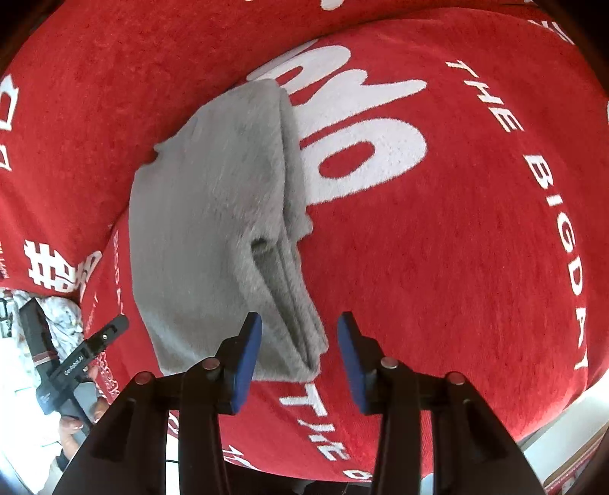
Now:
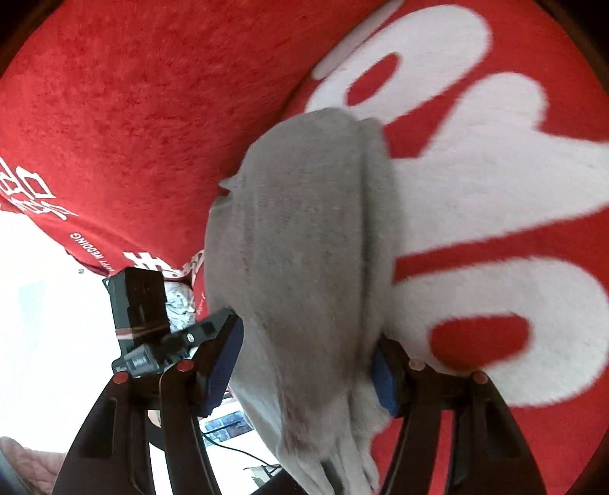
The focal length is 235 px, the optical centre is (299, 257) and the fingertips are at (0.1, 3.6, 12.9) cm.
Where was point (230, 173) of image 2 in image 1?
[167, 137]
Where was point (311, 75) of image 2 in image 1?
[246, 77]
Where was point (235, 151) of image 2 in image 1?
[180, 117]
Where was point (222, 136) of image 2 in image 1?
[181, 99]
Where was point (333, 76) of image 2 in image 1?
[263, 76]
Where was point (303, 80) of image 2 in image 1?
[240, 78]
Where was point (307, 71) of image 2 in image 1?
[246, 73]
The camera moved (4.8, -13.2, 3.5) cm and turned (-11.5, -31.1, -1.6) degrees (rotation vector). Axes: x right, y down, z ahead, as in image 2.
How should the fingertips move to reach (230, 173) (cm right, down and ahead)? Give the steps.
In image 1: (167, 137)
Lens distortion: too large to triangulate
Depth by eye ≈ 24.9 cm
Right of the camera ≈ -7.9 cm
Down from the camera ≈ -9.7 cm
Offset = (right, down, depth) − fingertips = (-7.9, -9.7, 24.9) − (0.1, 3.6, 12.9) = (-8.0, -13.3, 12.0) cm
Between the fingers? no
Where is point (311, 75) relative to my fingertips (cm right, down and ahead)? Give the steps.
In image 1: (246, 77)
Lens distortion: too large to triangulate
Depth by eye ≈ 12.8 cm
Right of the camera ≈ 0.9 cm
Down from the camera ≈ -12.9 cm
Offset = (right, down, depth) − fingertips = (0.9, -12.9, 12.8) − (0.1, 3.6, 12.9) = (0.8, -16.5, -0.1) cm
Between the fingers? no
